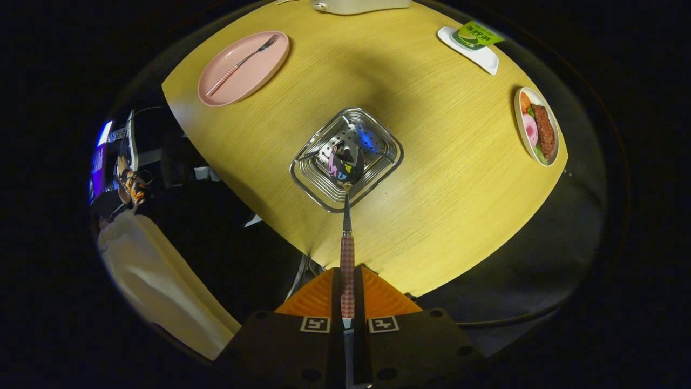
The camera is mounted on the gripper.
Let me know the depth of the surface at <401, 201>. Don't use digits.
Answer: Twenty-six centimetres
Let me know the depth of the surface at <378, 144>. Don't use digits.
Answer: Twenty-two centimetres
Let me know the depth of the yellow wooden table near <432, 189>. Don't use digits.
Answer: Twenty-five centimetres
